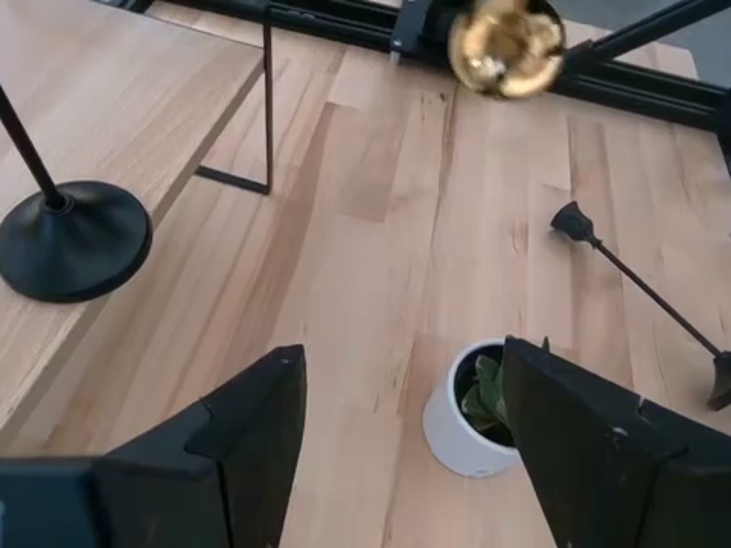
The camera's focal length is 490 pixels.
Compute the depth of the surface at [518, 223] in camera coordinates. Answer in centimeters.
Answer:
About 48.6cm
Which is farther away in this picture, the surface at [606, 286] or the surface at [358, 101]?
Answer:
The surface at [358, 101]
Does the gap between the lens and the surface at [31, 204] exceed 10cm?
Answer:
Yes
